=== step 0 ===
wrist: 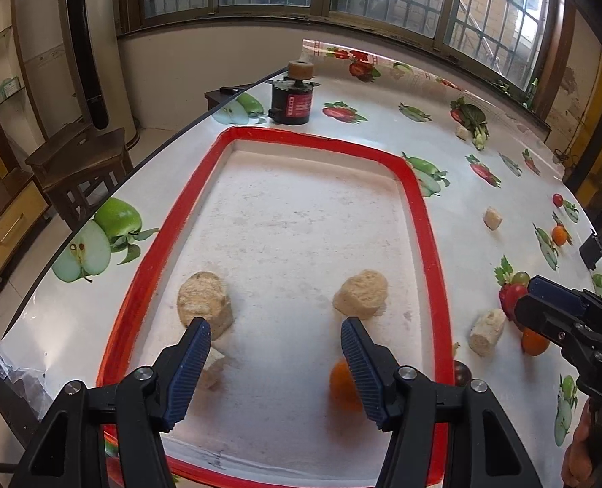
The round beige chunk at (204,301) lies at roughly 13.9cm from the camera.
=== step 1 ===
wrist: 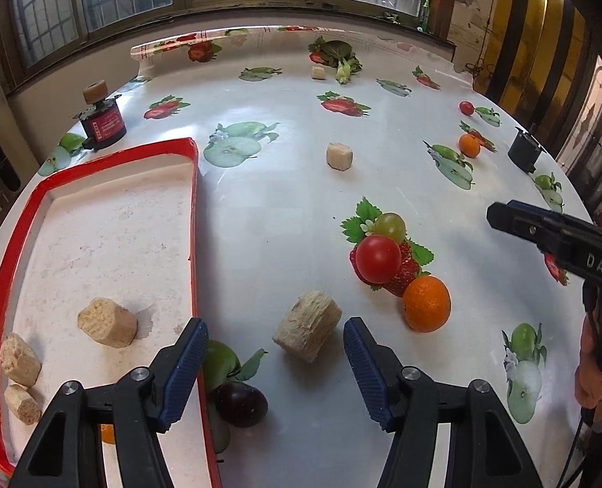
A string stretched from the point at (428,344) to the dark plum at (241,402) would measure 12.7cm.
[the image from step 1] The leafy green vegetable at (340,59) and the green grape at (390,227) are 44.1cm apart.
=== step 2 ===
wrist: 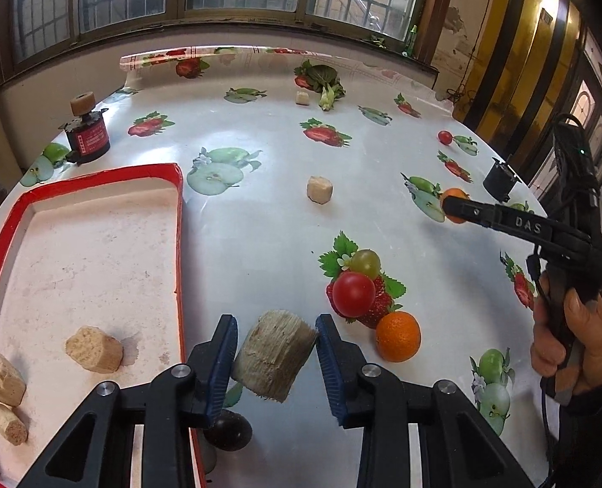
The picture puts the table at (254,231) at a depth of 22.3cm.
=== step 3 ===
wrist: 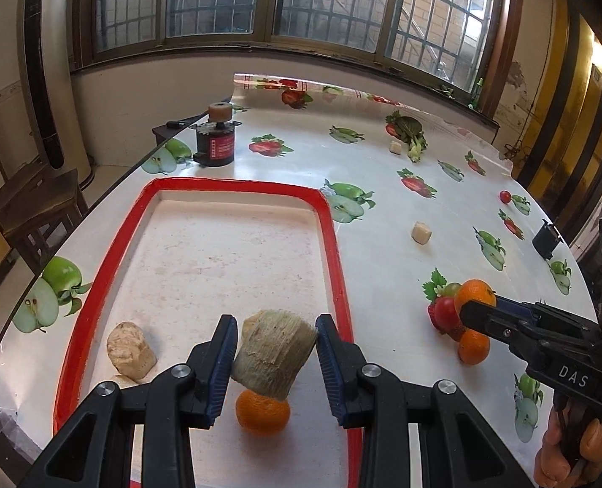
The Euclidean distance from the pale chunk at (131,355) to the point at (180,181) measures 20.5cm.
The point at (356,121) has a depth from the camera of 58.6cm.
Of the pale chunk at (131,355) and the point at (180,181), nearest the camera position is the pale chunk at (131,355).
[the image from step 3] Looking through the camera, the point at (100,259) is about 20.6cm away.
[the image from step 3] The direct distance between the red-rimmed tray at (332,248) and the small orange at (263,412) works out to 15.9cm.
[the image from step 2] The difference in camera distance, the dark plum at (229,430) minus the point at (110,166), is -14.1cm.
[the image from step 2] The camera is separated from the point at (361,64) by 50.0cm.
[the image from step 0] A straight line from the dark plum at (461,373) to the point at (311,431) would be 10.8cm long.
